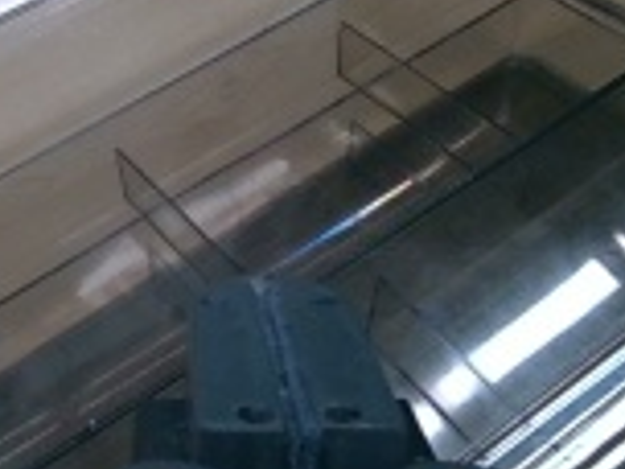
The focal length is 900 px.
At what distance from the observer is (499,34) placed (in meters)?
0.294

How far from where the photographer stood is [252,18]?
0.728 feet

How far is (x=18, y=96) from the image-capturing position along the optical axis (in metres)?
0.186

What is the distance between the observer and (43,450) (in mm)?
212

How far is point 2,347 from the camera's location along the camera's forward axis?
0.732 feet

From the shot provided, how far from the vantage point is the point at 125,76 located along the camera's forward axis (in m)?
0.204

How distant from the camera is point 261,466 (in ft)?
0.273

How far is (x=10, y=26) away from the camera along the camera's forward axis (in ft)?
0.573
